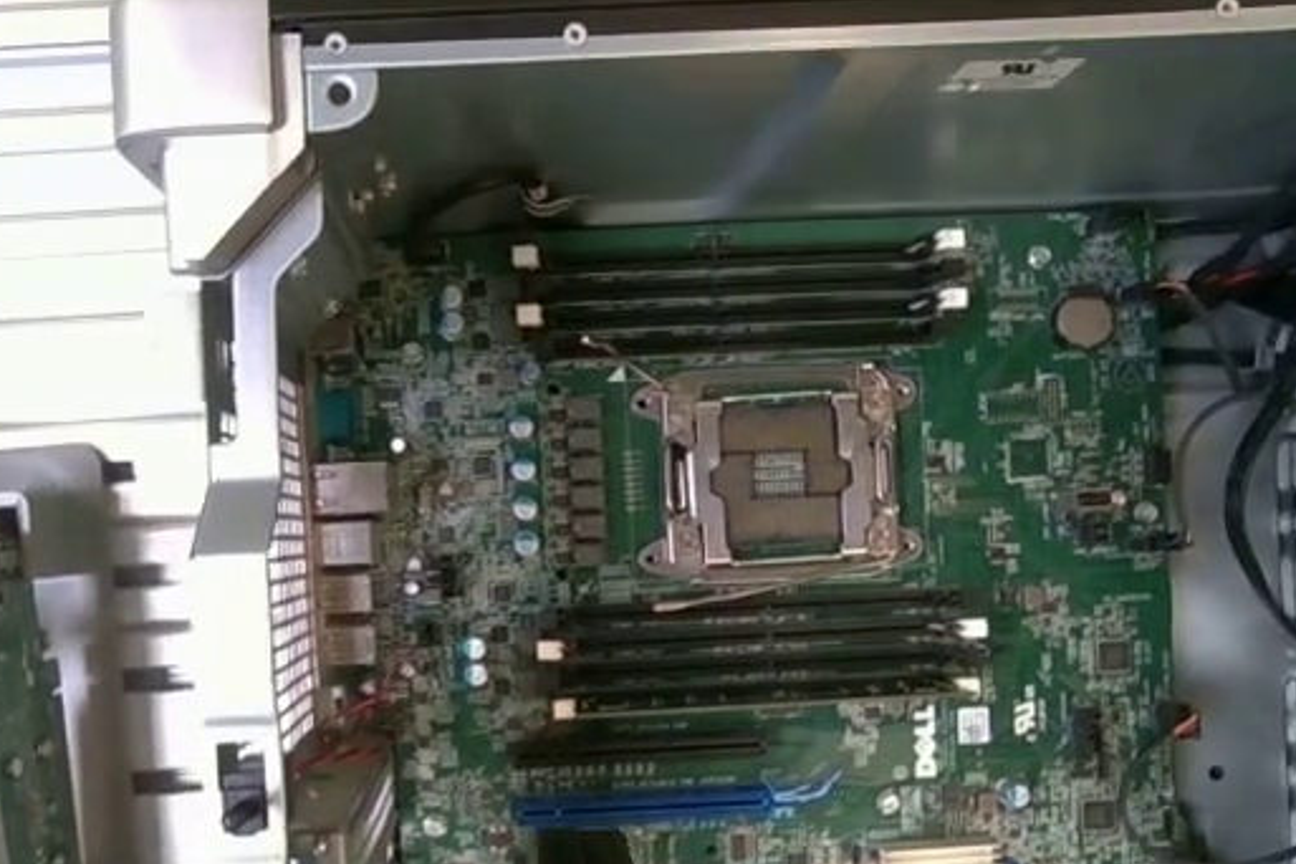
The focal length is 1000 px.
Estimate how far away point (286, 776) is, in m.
0.213
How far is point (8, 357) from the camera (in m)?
0.376
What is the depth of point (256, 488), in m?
0.219
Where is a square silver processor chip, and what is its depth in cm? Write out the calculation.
Location: (779, 453)
Endpoints: (665, 478), (895, 470)
Apparent size = sqrt((895 - 665)**2 + (478 - 470)**2) = 230 px
Physical size ~ 8.2 cm
Depth = focal length * physical size / apparent size = 1000 * 8.2 / 230 = 35.7 cm
